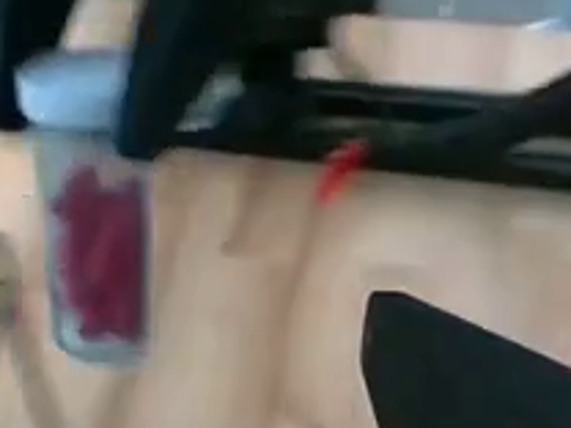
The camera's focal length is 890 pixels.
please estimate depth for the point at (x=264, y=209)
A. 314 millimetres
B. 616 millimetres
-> B
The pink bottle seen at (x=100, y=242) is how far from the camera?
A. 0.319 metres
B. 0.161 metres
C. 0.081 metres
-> B
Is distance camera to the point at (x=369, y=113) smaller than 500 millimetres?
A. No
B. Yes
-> A
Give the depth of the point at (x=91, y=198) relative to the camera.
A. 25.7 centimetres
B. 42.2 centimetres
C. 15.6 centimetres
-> C
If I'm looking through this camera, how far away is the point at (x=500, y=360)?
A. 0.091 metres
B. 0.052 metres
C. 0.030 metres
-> A
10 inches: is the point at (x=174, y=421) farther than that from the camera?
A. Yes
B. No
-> A
